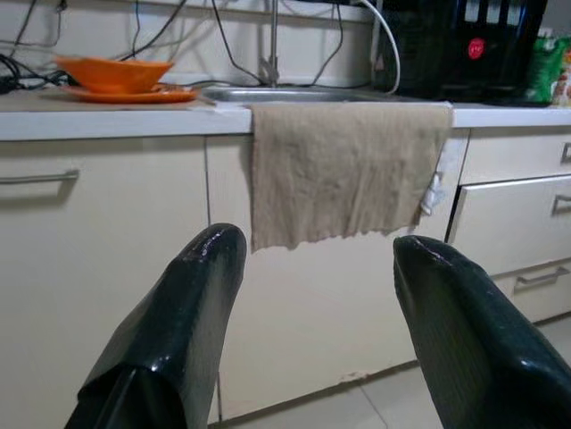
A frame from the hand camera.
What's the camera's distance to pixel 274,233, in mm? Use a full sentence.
Pixel 274,233 is at a depth of 676 mm.

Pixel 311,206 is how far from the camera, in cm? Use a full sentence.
The z-distance from the camera to pixel 311,206 is 67.5 cm.

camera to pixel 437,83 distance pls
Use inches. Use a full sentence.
Measured from the camera, pixel 437,83 is 34.1 in away.

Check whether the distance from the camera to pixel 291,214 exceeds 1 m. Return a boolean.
false

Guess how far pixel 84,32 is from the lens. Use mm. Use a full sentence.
The distance between the lens and pixel 84,32 is 896 mm.

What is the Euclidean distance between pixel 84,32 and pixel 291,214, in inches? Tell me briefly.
Straight-line distance, pixel 84,32 to pixel 291,214: 28.5 in.

